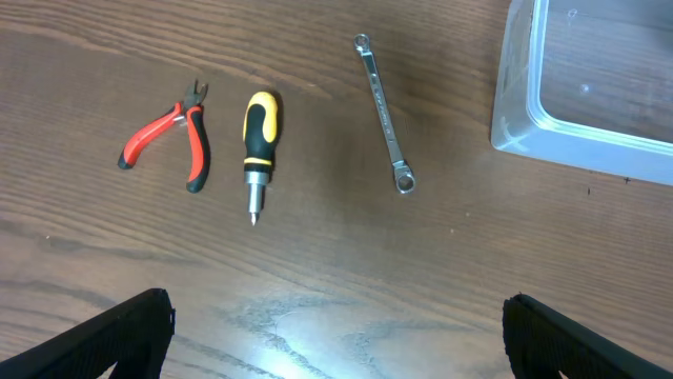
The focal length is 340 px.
How big is the yellow-and-black screwdriver seen at <260, 124> along its longest side? Answer: Probably 10.6 centimeters.
Measure how far the silver wrench seen at <405, 180> and the container seen at <583, 112> are from each other. Answer: Approximately 18.7 centimeters.
Give me the width of the yellow-and-black screwdriver seen at <260, 124>, please. Answer: Around 2.4 centimeters, I'd say.
